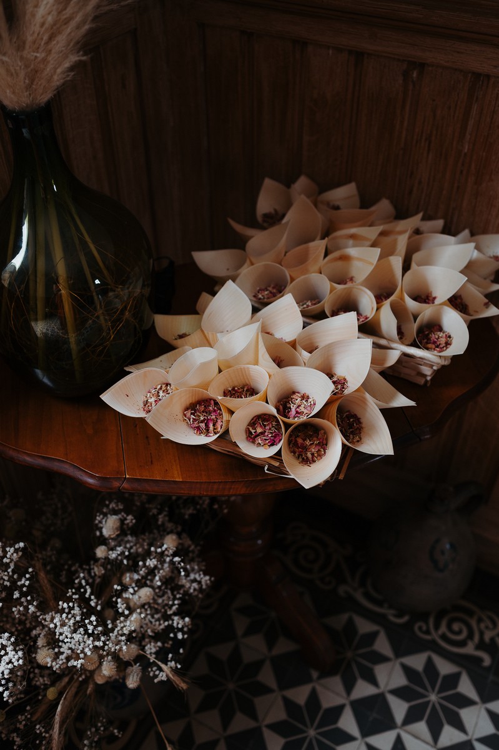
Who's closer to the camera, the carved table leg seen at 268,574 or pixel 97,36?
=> Pixel 97,36.
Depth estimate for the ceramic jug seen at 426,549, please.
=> 2.13 meters.
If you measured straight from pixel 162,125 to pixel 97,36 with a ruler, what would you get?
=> 0.28 meters.
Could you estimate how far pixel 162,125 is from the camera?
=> 2.07 meters.
